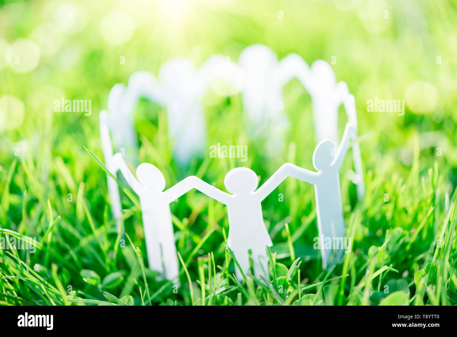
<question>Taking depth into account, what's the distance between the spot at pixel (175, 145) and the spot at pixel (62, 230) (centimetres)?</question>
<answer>around 9.7 centimetres</answer>
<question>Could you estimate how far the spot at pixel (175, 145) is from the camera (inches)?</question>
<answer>around 13.8 inches</answer>
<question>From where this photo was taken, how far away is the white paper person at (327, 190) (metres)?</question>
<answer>around 0.260 metres</answer>
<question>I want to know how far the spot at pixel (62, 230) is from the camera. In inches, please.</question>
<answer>around 11.6 inches</answer>
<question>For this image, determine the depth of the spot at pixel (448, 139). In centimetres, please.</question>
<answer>around 36.6 centimetres</answer>
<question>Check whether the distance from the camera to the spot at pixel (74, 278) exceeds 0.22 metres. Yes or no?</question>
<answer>yes</answer>
